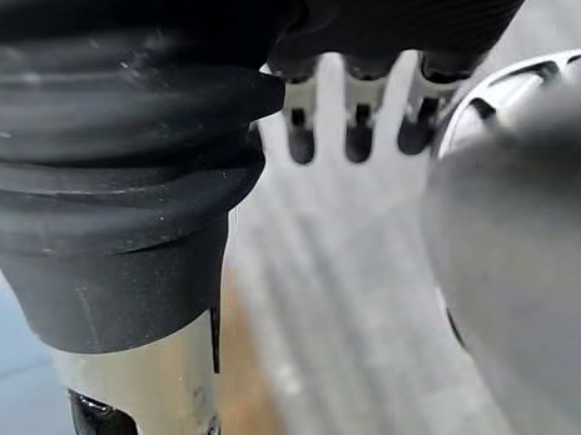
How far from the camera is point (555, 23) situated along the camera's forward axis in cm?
49.0

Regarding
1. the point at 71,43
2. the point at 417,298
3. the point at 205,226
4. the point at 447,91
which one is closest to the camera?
the point at 71,43

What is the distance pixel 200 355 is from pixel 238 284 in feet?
2.008

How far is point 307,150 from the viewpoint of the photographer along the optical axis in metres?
0.166

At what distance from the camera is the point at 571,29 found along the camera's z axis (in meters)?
0.483

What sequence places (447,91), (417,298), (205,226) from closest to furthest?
1. (205,226)
2. (447,91)
3. (417,298)

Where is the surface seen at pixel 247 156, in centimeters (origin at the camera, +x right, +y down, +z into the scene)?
(-0.8, -1.2, 7.3)

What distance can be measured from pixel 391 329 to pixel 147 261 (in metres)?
0.571

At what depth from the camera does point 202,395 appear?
0.320 ft

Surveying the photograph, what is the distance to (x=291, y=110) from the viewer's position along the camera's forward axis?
0.144 m

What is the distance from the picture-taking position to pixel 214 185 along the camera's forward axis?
2.60 inches

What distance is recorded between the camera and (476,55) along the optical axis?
9.8 centimetres

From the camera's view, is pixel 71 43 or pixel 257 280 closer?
pixel 71 43

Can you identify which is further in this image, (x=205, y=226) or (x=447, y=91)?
(x=447, y=91)

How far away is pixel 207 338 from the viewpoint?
0.088 m

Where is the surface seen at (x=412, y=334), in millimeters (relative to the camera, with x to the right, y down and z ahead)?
(184, 176, 571)

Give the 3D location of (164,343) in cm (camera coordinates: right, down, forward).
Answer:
(-2.5, 2.5, 7.9)

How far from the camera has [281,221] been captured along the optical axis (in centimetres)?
65.5

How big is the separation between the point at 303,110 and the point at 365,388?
0.565 m

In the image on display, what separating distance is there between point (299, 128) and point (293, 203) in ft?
1.609

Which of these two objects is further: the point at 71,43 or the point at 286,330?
the point at 286,330

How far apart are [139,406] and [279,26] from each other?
81mm

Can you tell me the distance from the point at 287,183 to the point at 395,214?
189mm
